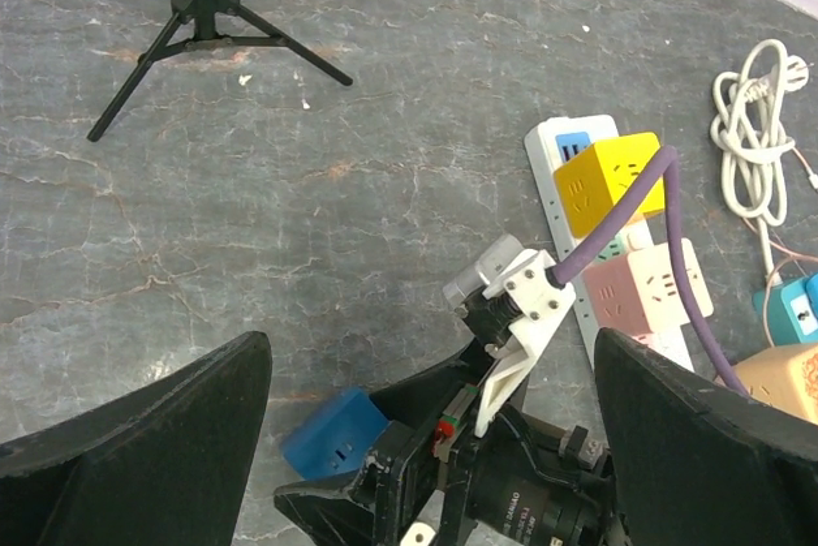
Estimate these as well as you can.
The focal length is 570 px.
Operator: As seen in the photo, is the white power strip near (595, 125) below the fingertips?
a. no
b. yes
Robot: a
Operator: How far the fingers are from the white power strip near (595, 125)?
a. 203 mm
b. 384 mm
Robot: b
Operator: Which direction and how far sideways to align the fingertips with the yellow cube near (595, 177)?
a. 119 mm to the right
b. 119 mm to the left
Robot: a
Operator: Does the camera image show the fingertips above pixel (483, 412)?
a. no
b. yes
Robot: b
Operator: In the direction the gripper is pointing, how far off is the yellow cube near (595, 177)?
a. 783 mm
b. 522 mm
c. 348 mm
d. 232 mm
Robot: d
